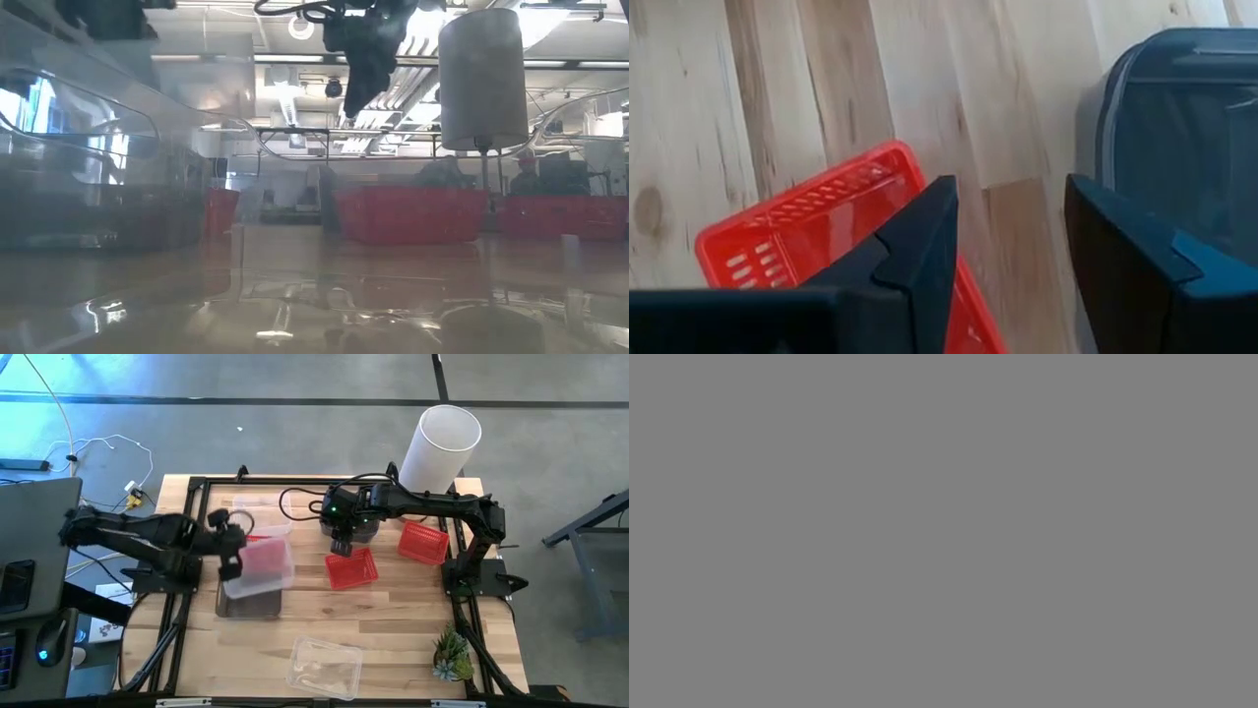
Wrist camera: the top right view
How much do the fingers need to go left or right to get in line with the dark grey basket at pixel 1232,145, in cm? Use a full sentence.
In the left-right direction, the dark grey basket at pixel 1232,145 is displaced from the claw by 15.4cm right.
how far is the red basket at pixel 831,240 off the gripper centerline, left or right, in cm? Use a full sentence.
The lateral shift required before the jaws line up with the red basket at pixel 831,240 is 9.4cm left.
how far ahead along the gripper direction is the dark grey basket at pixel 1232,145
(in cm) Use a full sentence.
Along the tool axis, the dark grey basket at pixel 1232,145 sits beyond the tool tip by 16.6cm.
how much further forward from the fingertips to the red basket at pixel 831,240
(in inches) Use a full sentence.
The remaining forward travel before the fingers are even with the red basket at pixel 831,240 is 5.3in.
